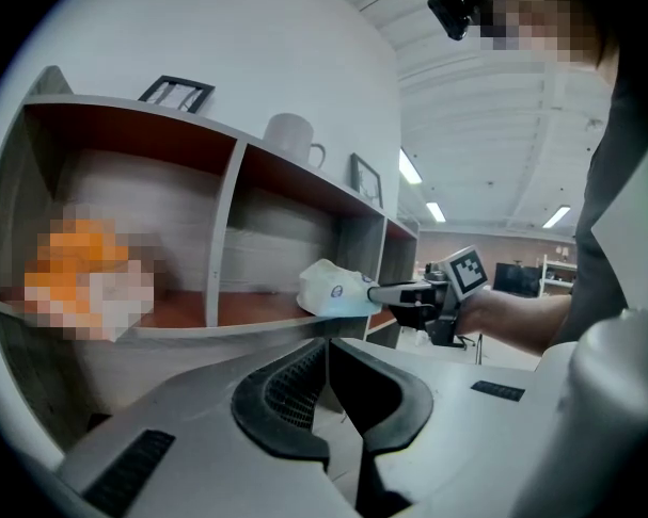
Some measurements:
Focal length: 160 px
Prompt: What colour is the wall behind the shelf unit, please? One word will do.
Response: White

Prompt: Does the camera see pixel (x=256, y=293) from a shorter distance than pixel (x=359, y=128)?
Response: yes

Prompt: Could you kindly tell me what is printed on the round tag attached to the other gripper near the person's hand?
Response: The tag is square, with a black-and-white pattern.

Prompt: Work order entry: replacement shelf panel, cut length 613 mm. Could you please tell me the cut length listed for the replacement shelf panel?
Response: The listed cut length is 613 mm.

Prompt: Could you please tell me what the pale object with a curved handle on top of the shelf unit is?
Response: A mug.

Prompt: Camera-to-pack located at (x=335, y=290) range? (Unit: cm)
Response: 23.9 centimetres

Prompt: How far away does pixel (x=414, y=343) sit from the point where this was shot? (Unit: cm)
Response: 223.0 centimetres

